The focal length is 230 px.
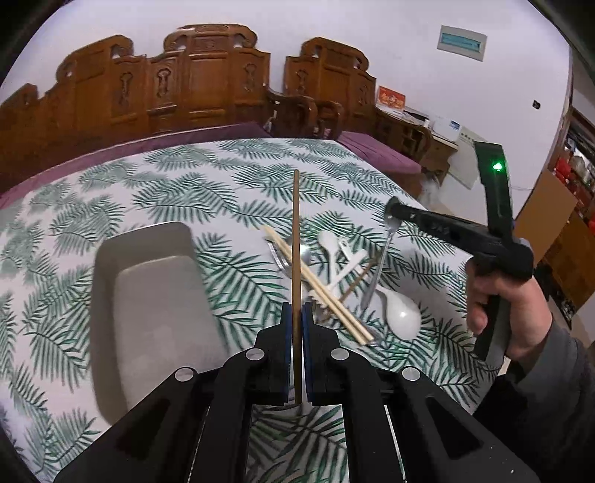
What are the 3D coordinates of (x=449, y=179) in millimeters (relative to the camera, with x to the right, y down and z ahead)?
(1239, -601, 1500)

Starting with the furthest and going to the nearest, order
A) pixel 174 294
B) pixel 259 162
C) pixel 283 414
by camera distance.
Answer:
pixel 259 162 → pixel 174 294 → pixel 283 414

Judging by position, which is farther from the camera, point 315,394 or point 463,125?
point 463,125

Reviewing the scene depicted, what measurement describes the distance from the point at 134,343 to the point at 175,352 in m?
0.05

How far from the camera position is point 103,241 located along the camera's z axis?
194mm

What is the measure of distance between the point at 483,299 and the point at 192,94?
4.516 ft

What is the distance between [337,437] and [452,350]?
0.634 feet

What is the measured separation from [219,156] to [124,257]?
0.38 m

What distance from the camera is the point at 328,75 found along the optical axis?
3.746ft

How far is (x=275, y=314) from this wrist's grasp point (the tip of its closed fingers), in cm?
12.0

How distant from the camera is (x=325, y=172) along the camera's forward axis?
528 millimetres

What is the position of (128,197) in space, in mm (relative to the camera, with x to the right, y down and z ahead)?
(-327, -108, 346)

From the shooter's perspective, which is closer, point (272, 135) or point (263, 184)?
point (263, 184)

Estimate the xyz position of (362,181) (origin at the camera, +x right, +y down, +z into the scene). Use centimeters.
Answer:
(16.2, -17.8, 53.6)

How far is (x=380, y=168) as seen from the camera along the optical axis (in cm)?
98.2

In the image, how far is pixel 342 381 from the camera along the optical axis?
68 millimetres

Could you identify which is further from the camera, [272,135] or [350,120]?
[350,120]

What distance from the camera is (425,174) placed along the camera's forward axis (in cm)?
148.7

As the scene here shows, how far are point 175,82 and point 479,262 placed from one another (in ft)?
4.55

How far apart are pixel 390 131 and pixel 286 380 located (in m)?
1.63

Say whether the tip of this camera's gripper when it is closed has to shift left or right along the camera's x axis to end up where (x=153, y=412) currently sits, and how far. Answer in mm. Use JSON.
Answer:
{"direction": "left", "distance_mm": 42}

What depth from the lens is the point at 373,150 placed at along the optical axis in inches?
41.94

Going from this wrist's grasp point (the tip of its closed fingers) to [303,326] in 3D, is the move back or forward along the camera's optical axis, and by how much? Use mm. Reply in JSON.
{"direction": "back", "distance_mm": 28}

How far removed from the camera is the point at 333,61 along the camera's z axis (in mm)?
1085

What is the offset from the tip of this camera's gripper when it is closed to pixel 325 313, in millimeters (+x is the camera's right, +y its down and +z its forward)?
(32, 34, 123)

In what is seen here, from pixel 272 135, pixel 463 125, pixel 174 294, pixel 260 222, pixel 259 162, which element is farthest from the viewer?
pixel 463 125

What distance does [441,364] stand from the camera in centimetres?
21.9
